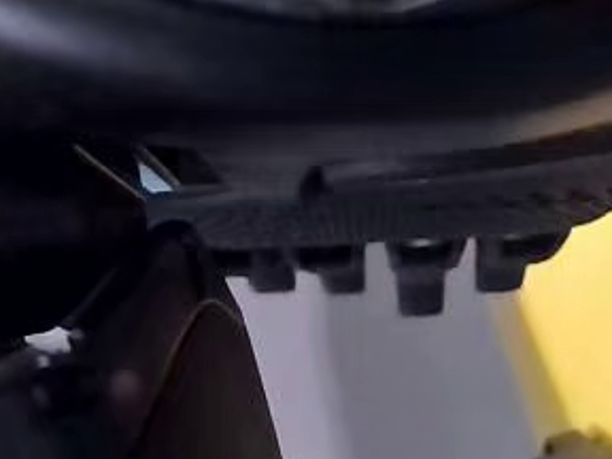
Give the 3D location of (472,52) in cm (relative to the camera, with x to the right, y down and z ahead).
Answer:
(1.5, -1.5, 6.1)

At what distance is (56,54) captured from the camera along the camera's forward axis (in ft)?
0.194

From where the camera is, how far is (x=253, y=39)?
0.196 ft

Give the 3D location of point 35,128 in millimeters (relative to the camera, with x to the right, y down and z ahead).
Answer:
(-27, -10, 66)

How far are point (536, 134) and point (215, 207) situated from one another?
0.043m

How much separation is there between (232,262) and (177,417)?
2.09 inches

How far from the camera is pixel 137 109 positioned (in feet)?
0.208

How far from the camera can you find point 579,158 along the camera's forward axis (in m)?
0.077

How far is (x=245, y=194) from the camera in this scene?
0.086 m

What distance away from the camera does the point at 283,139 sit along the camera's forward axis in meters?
0.066

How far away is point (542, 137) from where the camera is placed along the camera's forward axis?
0.223 ft

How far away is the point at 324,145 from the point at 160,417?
0.104ft

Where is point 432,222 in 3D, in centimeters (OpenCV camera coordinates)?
(1.8, -0.1, 9.4)

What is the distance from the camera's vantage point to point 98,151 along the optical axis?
0.071 m

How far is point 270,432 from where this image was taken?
0.283 feet

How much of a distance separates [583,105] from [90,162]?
0.165 feet
